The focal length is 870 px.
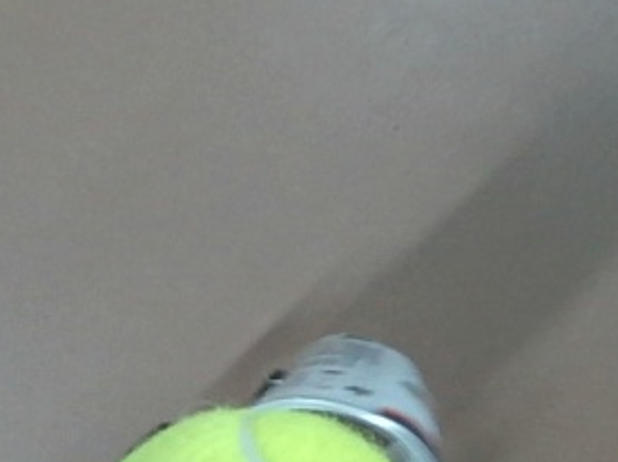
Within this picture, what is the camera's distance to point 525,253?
1.434 feet

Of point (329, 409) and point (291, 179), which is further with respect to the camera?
point (291, 179)

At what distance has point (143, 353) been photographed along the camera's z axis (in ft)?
1.43

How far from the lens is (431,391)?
438 mm

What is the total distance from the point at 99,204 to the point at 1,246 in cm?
5.4

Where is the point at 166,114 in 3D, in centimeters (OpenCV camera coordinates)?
(-7.1, -5.8, 43.3)

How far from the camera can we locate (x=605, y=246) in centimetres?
43.7

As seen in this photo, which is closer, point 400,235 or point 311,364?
point 311,364

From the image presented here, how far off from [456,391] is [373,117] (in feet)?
0.48

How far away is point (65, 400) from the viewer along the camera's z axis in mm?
436

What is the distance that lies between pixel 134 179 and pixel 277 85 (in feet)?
0.28

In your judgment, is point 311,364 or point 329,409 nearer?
point 329,409

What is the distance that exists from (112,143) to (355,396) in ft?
0.60

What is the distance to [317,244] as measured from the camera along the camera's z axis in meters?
0.44

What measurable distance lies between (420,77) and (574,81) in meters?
0.08

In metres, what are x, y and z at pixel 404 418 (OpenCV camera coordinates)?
(0.039, 0.076, 0.348)

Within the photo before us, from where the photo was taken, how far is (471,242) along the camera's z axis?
1.433 feet

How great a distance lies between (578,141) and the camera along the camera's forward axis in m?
0.44

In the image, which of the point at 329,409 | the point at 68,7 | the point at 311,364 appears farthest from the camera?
the point at 68,7

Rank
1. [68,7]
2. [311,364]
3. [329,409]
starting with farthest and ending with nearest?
[68,7] > [311,364] > [329,409]

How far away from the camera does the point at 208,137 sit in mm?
434

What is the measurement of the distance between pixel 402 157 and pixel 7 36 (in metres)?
0.21

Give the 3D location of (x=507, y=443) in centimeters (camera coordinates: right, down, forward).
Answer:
(10.2, 10.9, 44.0)
